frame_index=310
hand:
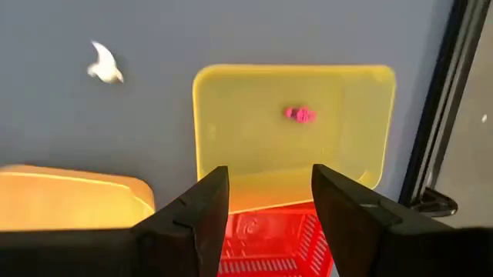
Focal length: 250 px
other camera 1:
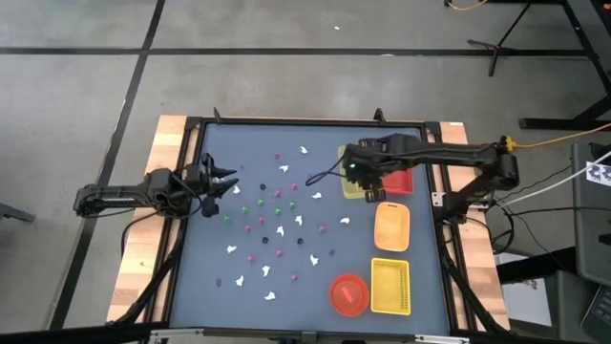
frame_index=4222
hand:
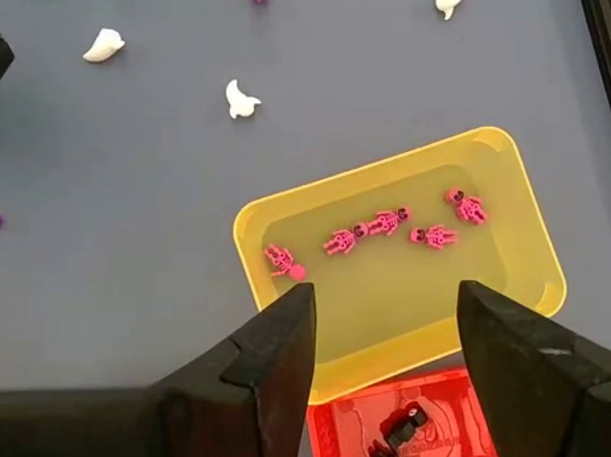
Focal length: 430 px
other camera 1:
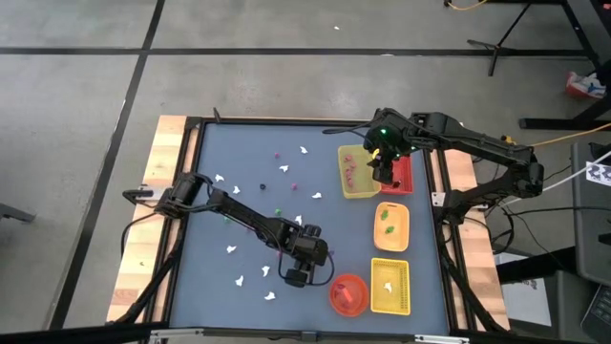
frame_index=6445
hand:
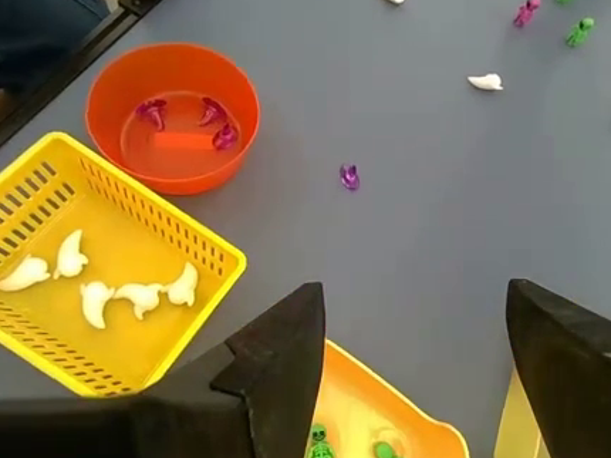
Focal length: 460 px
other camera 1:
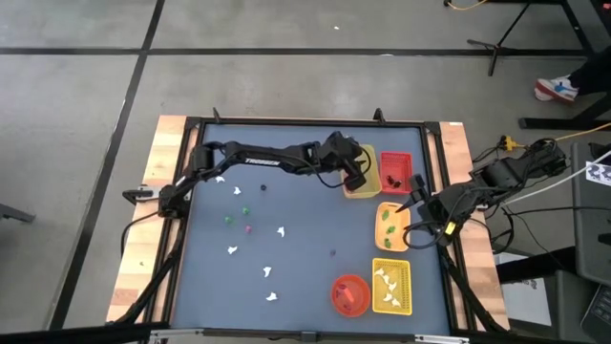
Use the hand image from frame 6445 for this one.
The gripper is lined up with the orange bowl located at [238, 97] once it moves 12 cm to the left and 3 cm up.
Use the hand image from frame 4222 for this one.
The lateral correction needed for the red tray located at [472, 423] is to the right.
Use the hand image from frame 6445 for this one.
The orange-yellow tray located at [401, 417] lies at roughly 32 cm from the camera.
